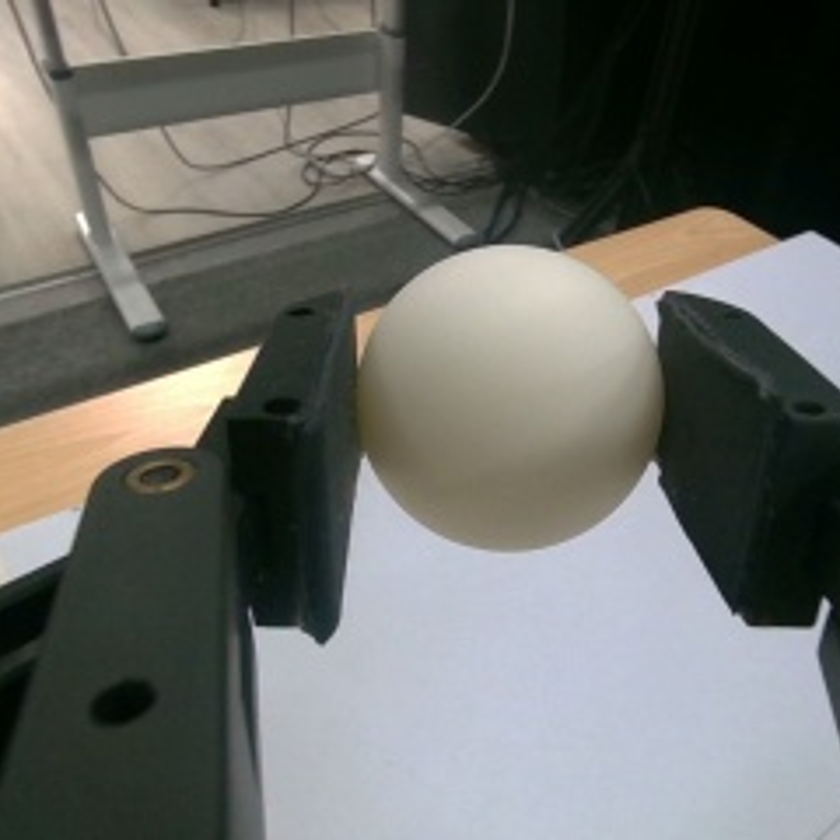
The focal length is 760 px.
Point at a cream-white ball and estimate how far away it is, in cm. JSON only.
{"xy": [509, 397], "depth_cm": 10.0}
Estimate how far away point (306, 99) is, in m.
1.89
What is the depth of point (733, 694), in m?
0.32
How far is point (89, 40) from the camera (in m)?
2.52
